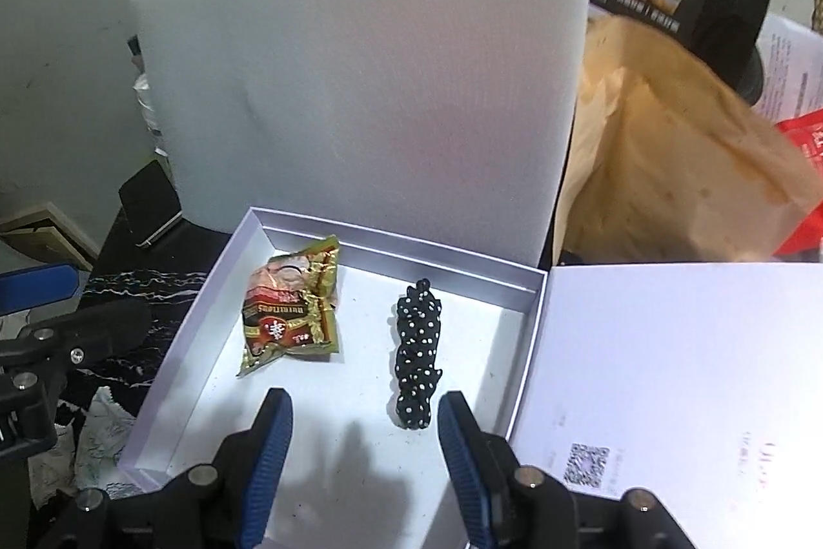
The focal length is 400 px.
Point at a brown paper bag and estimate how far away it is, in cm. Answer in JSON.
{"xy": [676, 157], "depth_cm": 14.8}
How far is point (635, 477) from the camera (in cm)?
13.3
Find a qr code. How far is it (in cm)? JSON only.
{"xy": [585, 464], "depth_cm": 15.2}
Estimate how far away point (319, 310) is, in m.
0.28
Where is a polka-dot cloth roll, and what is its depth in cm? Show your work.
Location: (417, 358)
Edge pixels: (417, 280), (417, 429)
Span in pixels = 429 - 280 = 149 px
Physical span: about 10.3 cm
Distance from the camera = focal length * physical span / span in pixels = 400 * 10.3 / 149 = 27.7 cm
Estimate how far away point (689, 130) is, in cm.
13.4
